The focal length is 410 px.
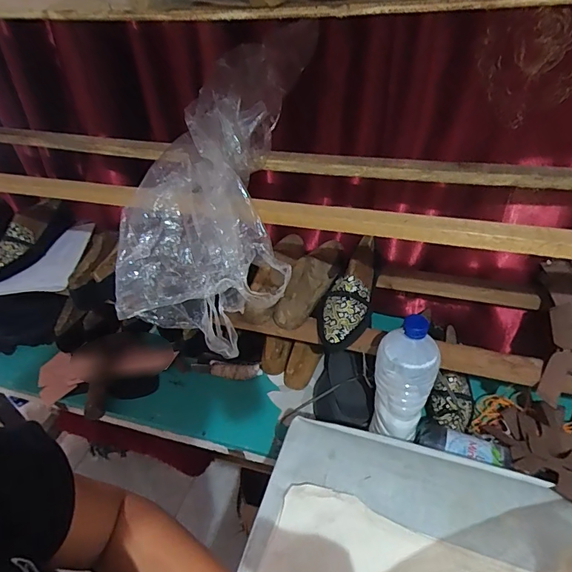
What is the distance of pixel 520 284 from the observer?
0.733m

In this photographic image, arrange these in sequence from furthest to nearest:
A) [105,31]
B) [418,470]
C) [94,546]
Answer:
[105,31] > [418,470] > [94,546]

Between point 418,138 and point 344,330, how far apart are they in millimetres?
358

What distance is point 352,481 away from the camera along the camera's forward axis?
1.854ft

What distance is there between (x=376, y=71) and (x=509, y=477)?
64.7 cm

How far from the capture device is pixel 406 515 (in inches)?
20.94

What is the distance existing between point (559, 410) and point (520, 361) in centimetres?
22.2

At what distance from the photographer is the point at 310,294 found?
71.8 cm

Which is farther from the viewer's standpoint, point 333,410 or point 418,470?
point 333,410

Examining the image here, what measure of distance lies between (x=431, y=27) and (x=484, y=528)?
2.287 ft

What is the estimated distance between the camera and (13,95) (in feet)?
3.076

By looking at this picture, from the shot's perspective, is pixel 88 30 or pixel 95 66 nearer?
pixel 88 30

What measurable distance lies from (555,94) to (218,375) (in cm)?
75.4

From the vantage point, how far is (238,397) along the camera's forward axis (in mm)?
850

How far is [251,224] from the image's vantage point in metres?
0.486

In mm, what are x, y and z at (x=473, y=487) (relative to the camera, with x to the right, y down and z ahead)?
(252, 271, 556)

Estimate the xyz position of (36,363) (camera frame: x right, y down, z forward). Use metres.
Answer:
(-0.556, 0.173, 0.926)

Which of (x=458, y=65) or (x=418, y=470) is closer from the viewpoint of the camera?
(x=418, y=470)

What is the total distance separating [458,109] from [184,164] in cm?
44.8

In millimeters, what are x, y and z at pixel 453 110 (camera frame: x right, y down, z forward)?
(271, -284, 672)

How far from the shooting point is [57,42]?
86.9 cm

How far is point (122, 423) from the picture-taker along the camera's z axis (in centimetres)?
81.8

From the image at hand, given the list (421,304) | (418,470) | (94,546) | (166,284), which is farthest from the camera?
(421,304)
